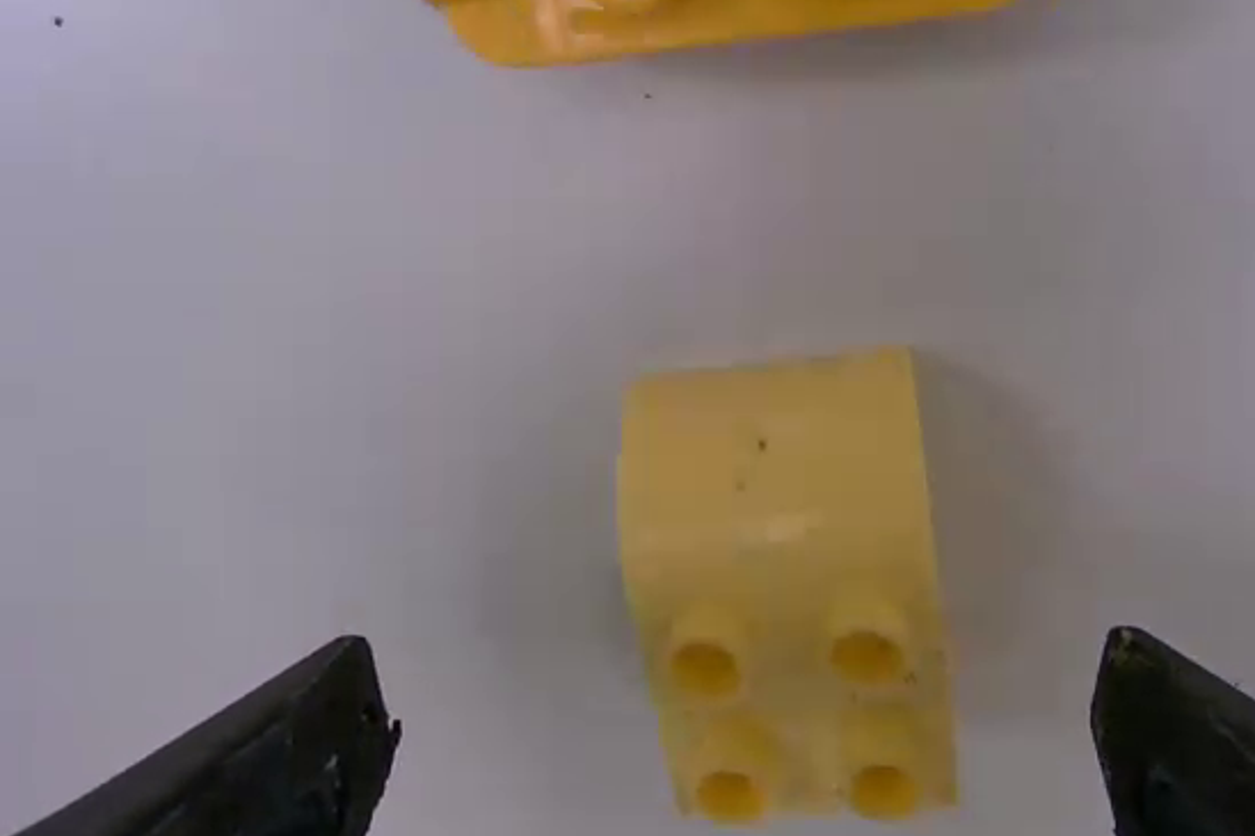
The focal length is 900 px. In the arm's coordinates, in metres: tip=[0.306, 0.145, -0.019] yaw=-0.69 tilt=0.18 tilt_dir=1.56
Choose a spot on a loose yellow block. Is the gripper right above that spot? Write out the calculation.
Loose yellow block: pixel (780, 457)
Going straight down, the gripper lands at: (740, 684)
Gap right in the image ≈ 0.003 m
Gap up in the image ≈ 0.027 m
Image right, in the arm's axes = (cos(yaw), sin(yaw)) = (cos(-0.69), sin(-0.69)) = (0.771, -0.637)
Image up, in the arm's axes = (-sin(yaw), cos(yaw)) = (0.637, 0.771)
Move = gap right × image right + gap up × image up = 0.003 × (0.771, -0.637) + 0.027 × (0.637, 0.771) = (0.020, 0.019) m
Target = tip + move = (0.306, 0.145) + (0.020, 0.019) = (0.326, 0.164) m
Length of the move = √(0.020² + 0.019²) = 0.028 m
Lined up (within 0.02 m)? 0.028 ≥ 0.02, so no
